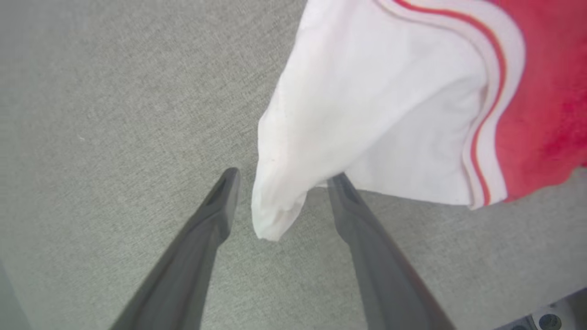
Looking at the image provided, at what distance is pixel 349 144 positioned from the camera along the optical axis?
0.109m

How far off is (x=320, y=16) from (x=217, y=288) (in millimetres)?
168

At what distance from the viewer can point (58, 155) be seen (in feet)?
0.534

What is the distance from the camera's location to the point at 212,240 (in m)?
0.075

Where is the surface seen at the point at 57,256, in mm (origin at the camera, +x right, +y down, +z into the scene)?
(-189, 79, 168)

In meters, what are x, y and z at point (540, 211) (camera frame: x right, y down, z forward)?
(0.128, 0.027, 0.108)

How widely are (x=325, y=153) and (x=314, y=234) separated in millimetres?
49

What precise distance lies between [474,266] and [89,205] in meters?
0.249

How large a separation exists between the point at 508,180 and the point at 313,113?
98 millimetres

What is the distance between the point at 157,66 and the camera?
13.9 centimetres

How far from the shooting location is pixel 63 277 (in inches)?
6.56

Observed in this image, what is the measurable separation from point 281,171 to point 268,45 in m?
0.071

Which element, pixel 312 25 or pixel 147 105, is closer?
pixel 312 25

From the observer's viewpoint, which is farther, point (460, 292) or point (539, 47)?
point (460, 292)

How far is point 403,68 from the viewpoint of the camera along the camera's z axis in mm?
106

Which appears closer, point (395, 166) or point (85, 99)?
point (395, 166)

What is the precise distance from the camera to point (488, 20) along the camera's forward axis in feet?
0.326

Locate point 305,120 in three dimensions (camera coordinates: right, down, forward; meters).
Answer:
(0.006, -0.019, 0.110)

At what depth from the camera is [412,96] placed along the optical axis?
0.345ft

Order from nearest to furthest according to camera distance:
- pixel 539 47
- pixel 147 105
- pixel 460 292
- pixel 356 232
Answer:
pixel 356 232
pixel 539 47
pixel 460 292
pixel 147 105

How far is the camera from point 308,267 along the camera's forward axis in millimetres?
129

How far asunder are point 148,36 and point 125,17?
27 millimetres

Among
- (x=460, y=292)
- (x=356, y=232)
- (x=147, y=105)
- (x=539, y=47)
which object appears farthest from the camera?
(x=147, y=105)
